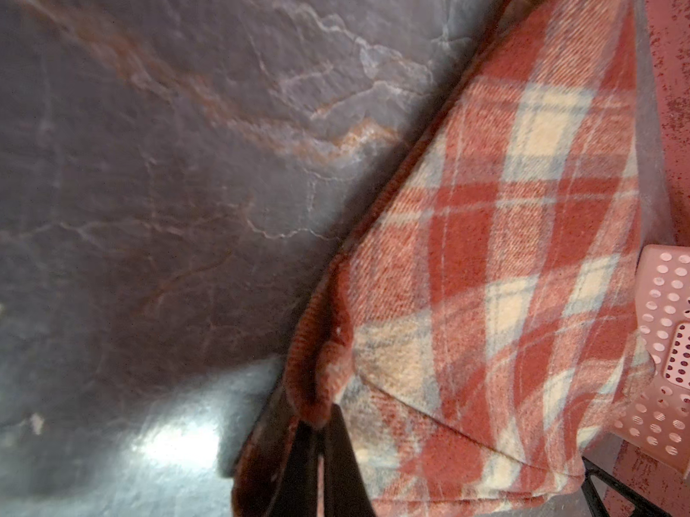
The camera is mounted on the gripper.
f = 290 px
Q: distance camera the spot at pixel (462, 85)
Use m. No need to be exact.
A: About 0.14 metres
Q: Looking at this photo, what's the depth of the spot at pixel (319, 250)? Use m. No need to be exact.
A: About 0.11 metres
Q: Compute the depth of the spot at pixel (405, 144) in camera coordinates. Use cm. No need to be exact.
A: About 13 centimetres
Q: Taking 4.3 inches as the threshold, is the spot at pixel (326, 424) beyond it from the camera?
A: No
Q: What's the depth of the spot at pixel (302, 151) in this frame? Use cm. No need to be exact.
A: About 10 centimetres
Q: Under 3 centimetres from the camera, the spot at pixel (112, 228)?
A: No
